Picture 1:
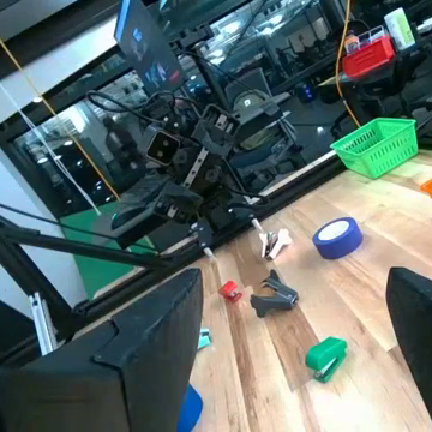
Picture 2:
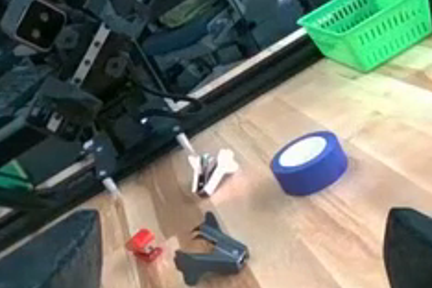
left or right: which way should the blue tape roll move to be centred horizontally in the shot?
Left

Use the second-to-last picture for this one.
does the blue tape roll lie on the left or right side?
Right

